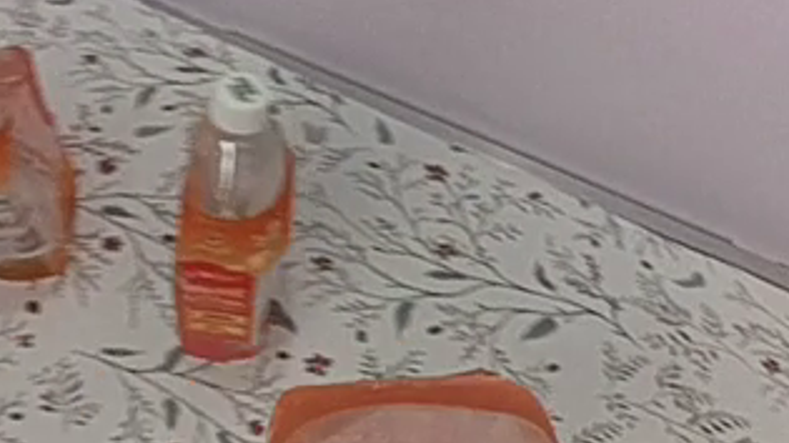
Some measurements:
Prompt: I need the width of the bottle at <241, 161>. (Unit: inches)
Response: 2.2

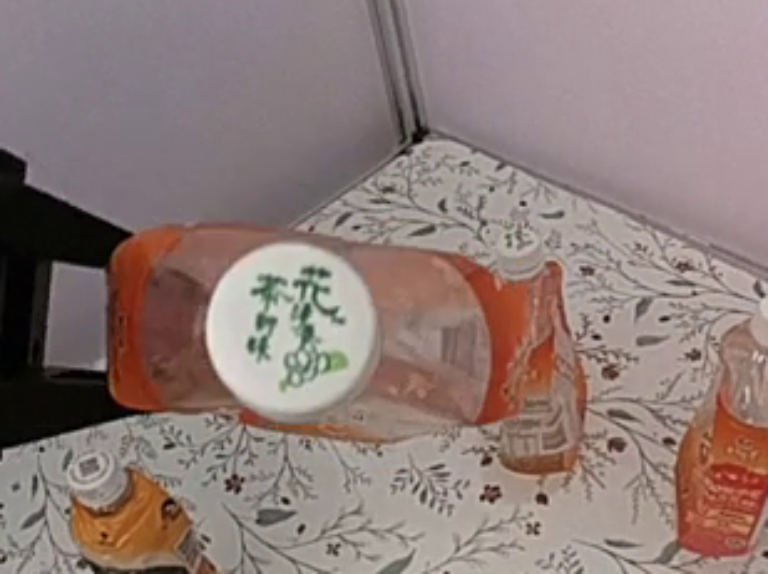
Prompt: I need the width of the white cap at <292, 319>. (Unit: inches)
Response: 1.1

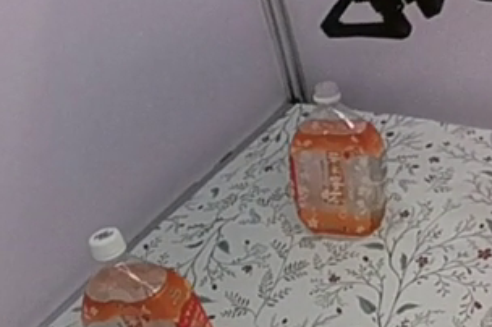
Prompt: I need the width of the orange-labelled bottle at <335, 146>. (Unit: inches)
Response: 4.4

